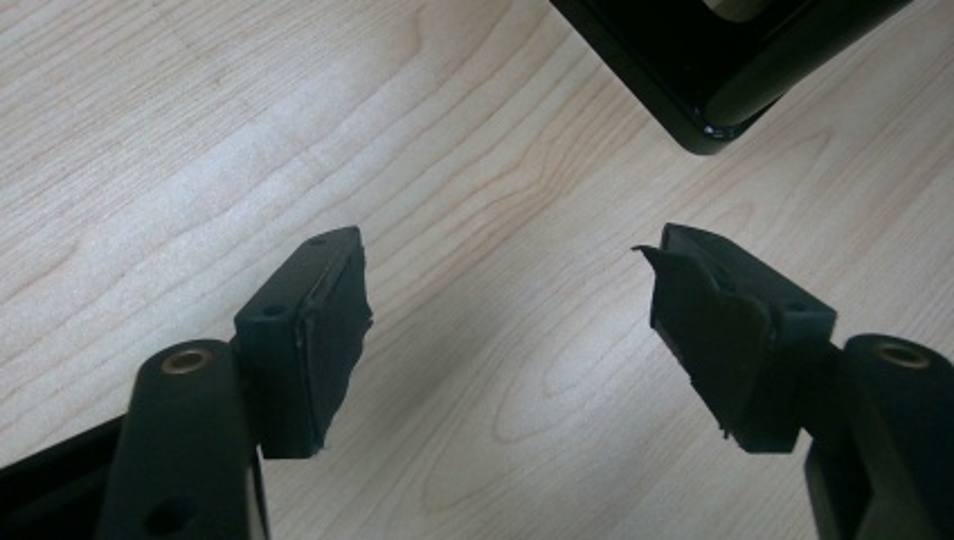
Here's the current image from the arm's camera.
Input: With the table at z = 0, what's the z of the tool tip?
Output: 5.6cm
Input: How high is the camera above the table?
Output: 16.0cm
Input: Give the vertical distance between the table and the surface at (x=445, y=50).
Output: 0.0cm
